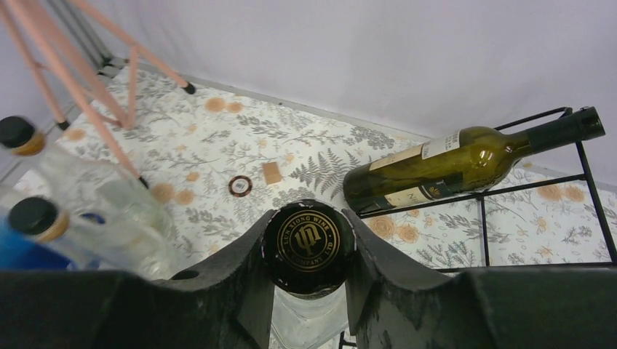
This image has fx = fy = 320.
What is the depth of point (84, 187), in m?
0.33
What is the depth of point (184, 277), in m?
0.07
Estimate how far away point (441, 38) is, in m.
0.41
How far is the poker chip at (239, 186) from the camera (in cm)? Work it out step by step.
Actual size ≈ 3.9 cm
Edges: (228, 186), (252, 186)
Size in the image = 252 - 228 = 24 px
Depth = focal length · actual size / size in the image = 320 · 3.9 / 24 = 52.0 cm
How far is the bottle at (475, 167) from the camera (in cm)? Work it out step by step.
Actual size ≈ 7.1 cm
Edges: (465, 129), (481, 189)
Size in the image = √((481 - 465)² + (189 - 129)²) = 62 px
Depth = focal length · actual size / size in the image = 320 · 7.1 / 62 = 36.6 cm
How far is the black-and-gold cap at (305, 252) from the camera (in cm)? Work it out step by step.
Actual size ≈ 3.3 cm
Edges: (292, 293), (322, 203)
Size in the image = √((322 - 292)² + (293 - 203)²) = 95 px
Depth = focal length · actual size / size in the image = 320 · 3.3 / 95 = 11.1 cm
